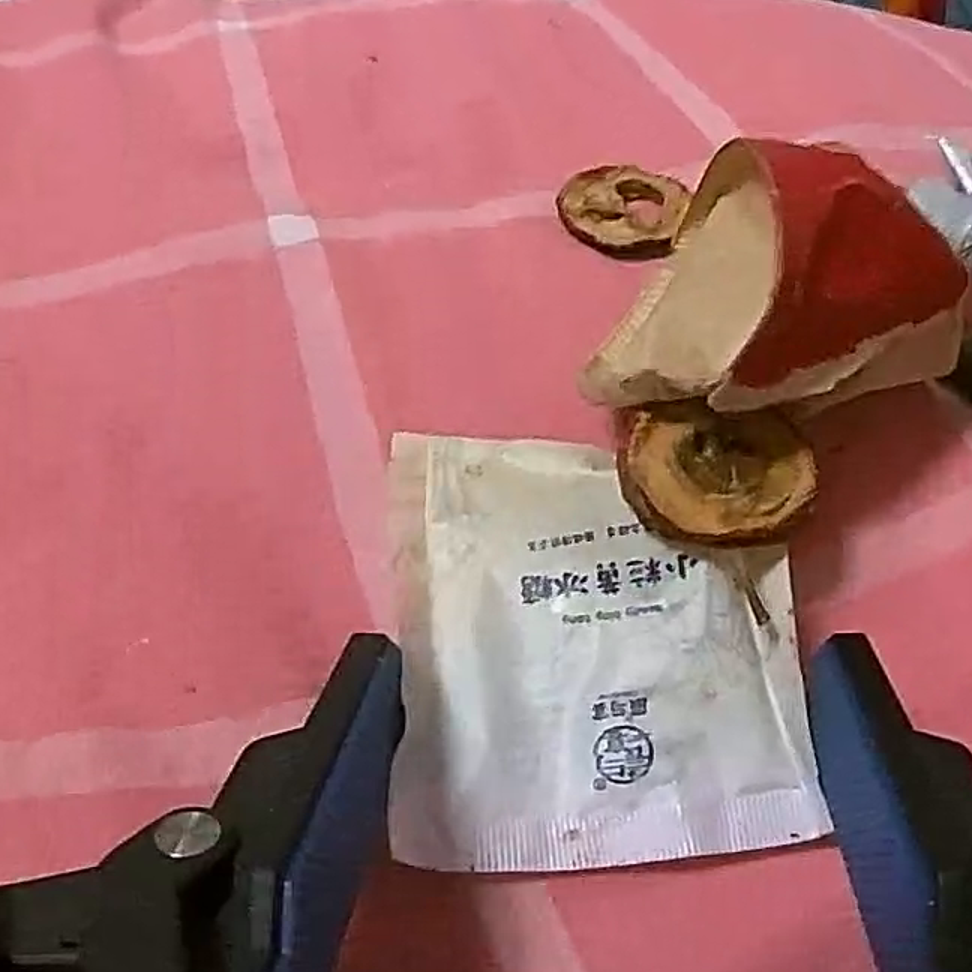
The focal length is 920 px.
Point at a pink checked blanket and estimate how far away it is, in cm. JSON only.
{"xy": [26, 371], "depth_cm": 14.7}
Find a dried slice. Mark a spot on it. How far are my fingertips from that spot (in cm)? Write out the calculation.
Where the fingertips would meet: pixel (597, 661), depth ≈ 13.1 cm
Dried slice: pixel (716, 476), depth ≈ 12.9 cm
Ahead = object depth − fingertip depth = 12.9 − 13.1 = -0.2 cm
Right of the fingertips ≈ 1.7 cm
Down from the fingertips ≈ -2.7 cm
Distance = √(ahead² + right² + down²) = √((-0.2)² + 1.7² + (-2.7)²) = 3.2 cm
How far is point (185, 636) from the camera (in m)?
0.123
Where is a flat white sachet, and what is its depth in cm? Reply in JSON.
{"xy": [603, 686], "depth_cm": 12.3}
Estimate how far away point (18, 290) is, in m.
0.160
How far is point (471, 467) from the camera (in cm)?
14.5
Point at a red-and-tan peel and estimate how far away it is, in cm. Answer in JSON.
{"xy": [791, 296], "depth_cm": 12.0}
